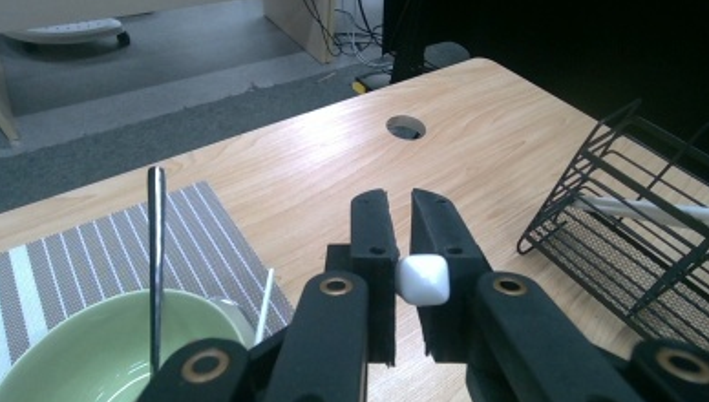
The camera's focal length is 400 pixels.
the pale green bowl seen at x=79, y=366 depth (from camera) - 222 mm
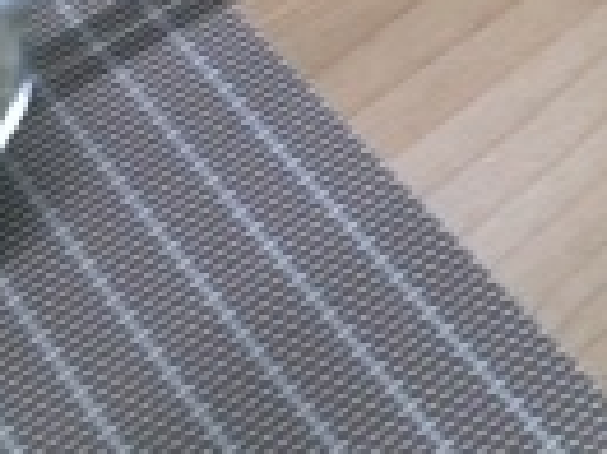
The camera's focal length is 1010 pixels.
the striped mat seen at x=220, y=400 depth (from camera) - 156 mm
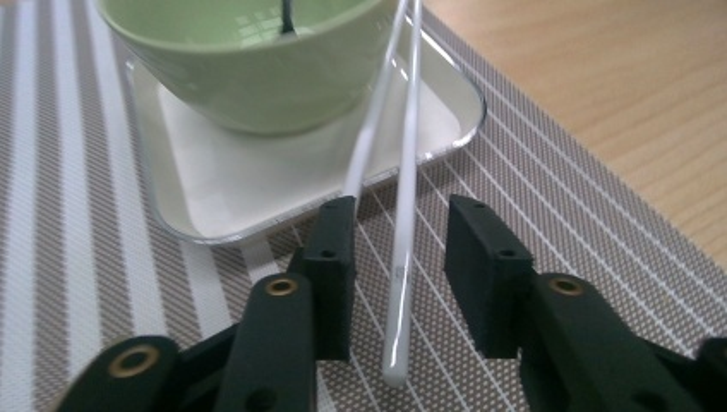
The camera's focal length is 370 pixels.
the white square tray seen at x=213, y=182 depth (from camera) - 171 mm
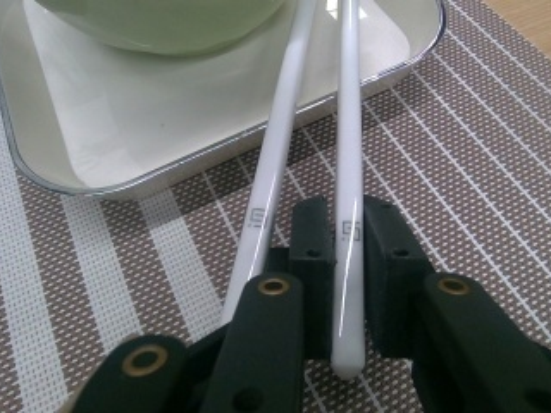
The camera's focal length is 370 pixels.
the white tray seen at x=68, y=129 depth (from camera) - 138 mm
